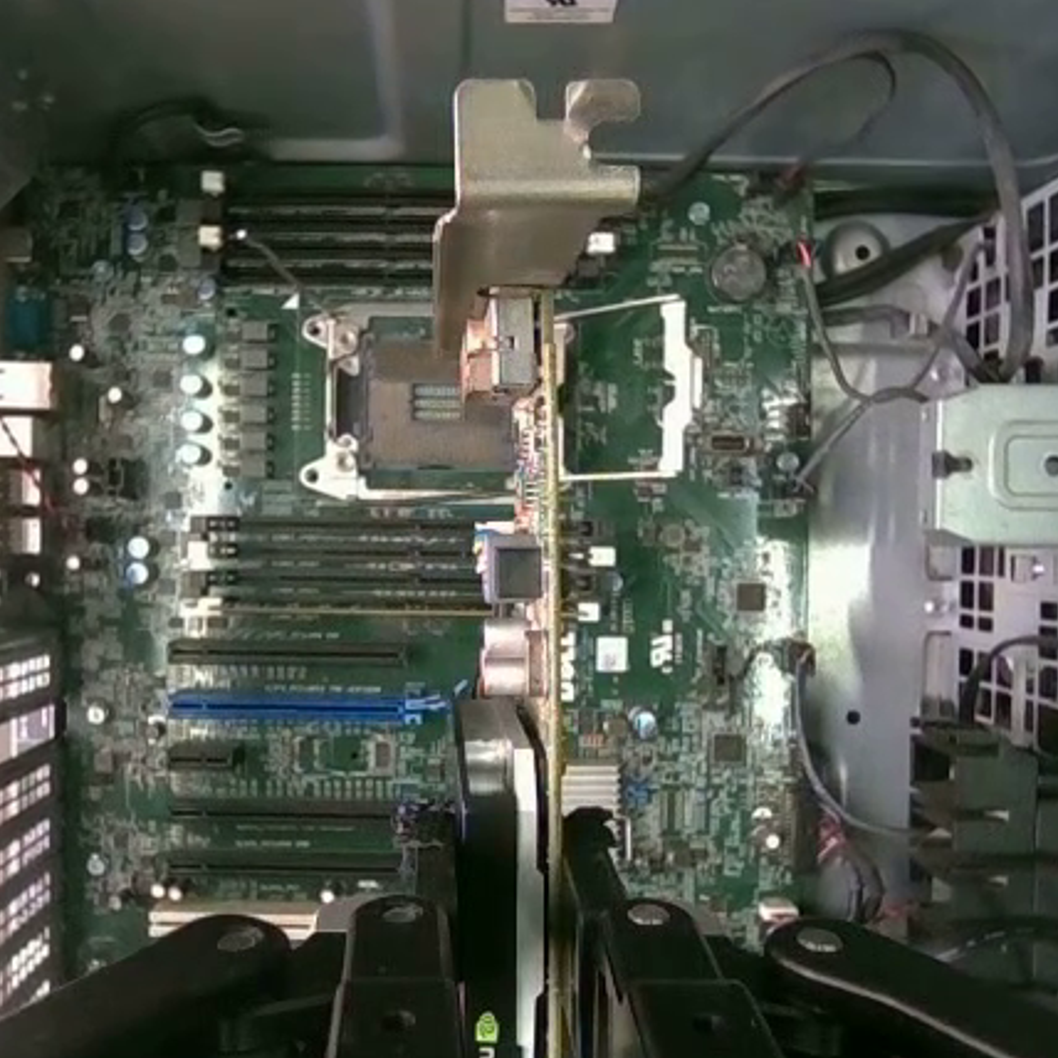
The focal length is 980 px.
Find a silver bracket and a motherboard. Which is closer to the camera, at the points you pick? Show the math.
Silver bracket: at (1034, 465), depth ≈ 29.3 cm
Motherboard: at (302, 530), depth ≈ 37.1 cm
Comparison: 29.3 < 37.1
Closer: silver bracket
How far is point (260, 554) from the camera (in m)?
0.37
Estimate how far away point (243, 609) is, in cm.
37.0
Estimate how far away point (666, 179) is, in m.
0.35
